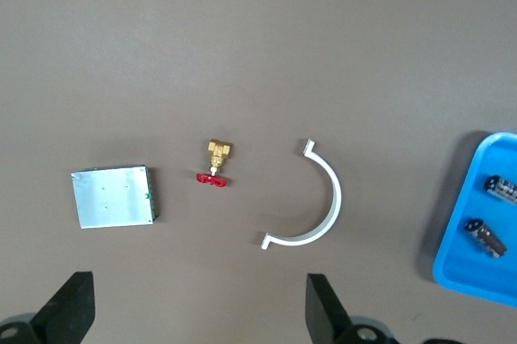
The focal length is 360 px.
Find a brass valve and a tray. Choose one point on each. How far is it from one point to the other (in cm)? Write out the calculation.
Brass valve: pixel (218, 149), depth ≈ 58.8 cm
Tray: pixel (464, 269), depth ≈ 60.0 cm
Gap across the image ≈ 46.0 cm
Depth gap = 60.0 - 58.8 = 1.2 cm
Straight-line distance = sqrt(gap across the image^2 + depth gap^2) = sqrt(46.0^2 + 1.2^2) = 46.0 cm
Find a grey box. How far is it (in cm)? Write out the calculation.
Location: (112, 195)
Edge pixels: (76, 199), (152, 194)
Apparent span = sqrt((152 - 76)^2 + (199 - 194)^2) = 76 px
Actual span ≈ 13.4 cm
Depth = focal length * actual span / apparent span = 360 * 13.4 / 76 = 63.5 cm
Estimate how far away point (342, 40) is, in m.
0.566
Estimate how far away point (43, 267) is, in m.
0.675
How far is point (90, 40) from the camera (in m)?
0.602
